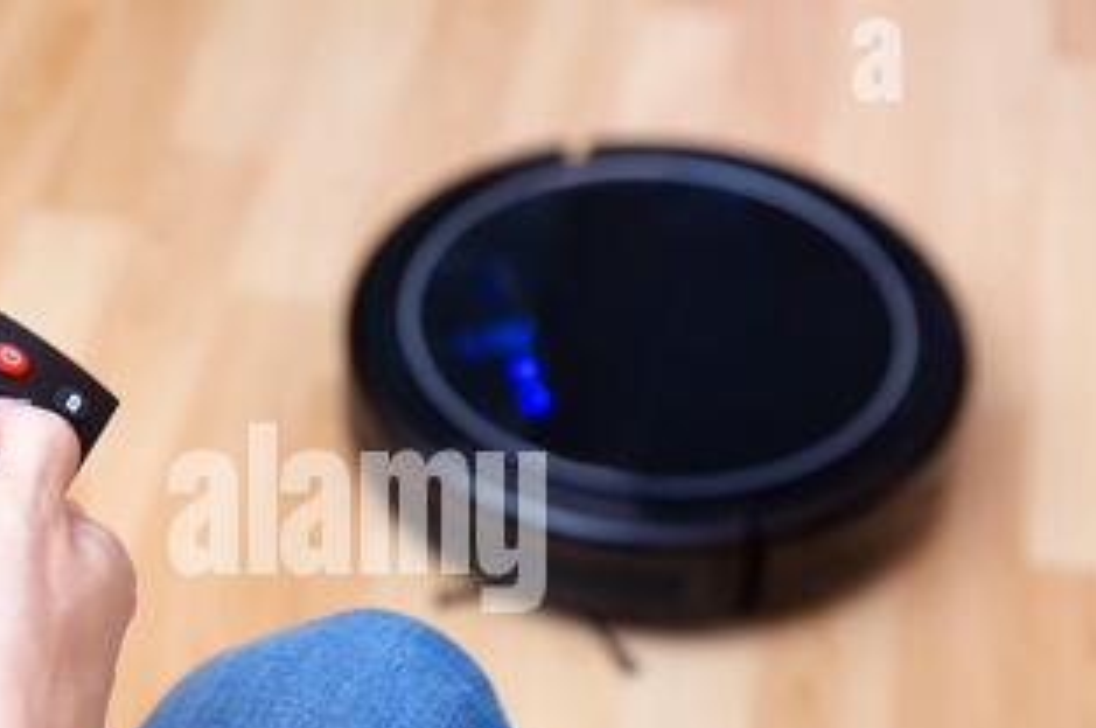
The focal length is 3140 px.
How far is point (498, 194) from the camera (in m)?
1.615
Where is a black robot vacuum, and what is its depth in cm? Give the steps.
Pixel: (667, 372)
Edges: (358, 281), (940, 449)
Apparent span = sqrt((940 - 358)^2 + (449 - 281)^2) = 606 px
Real span ≈ 29.3 cm
Depth = focal length * real span / apparent span = 3140 * 29.3 / 606 = 151.8 cm
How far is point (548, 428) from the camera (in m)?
1.486
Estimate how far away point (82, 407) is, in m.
0.950
